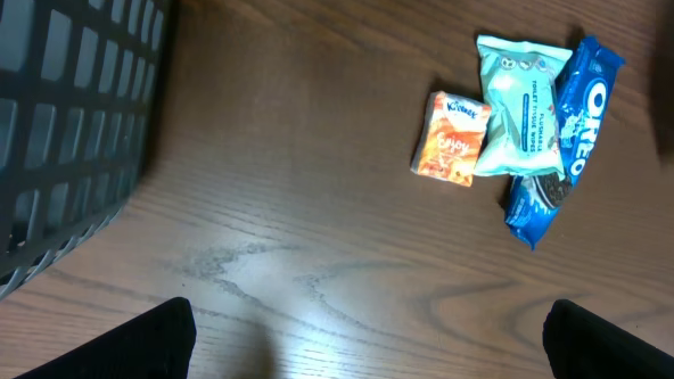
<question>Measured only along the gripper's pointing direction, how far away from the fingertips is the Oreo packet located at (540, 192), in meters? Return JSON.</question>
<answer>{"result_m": 0.228}</answer>
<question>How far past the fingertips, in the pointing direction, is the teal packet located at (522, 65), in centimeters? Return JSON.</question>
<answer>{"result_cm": 25.4}</answer>
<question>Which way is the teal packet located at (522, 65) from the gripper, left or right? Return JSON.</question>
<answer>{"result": "right"}</answer>
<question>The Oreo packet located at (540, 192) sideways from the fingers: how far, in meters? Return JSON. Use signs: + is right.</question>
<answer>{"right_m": 0.156}</answer>
